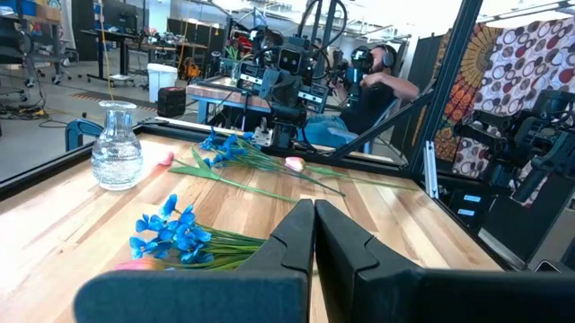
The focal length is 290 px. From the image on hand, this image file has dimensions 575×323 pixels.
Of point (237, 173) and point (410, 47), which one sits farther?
point (410, 47)

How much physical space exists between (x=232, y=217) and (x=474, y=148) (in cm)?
307.6

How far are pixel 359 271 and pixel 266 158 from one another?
61.9 cm

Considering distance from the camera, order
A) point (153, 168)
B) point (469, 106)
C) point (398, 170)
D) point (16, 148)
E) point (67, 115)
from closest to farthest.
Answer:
1. point (153, 168)
2. point (398, 170)
3. point (16, 148)
4. point (469, 106)
5. point (67, 115)

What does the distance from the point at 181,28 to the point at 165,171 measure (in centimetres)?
451.5

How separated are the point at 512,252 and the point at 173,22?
490.7 cm

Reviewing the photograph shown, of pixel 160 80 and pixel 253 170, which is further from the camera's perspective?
pixel 160 80

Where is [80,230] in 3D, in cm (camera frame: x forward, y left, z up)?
(35.6, 25.8, -8.1)

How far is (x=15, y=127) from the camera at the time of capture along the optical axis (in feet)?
9.297

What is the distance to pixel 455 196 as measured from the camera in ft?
2.565

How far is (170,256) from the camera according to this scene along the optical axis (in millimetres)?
326

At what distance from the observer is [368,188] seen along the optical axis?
0.661 m

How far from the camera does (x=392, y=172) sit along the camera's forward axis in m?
0.778

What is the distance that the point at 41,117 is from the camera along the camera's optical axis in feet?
10.456

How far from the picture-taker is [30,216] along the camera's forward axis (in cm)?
36.2

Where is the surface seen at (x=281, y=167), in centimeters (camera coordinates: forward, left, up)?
(67.4, 1.8, -0.6)

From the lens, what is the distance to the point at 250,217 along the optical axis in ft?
1.501
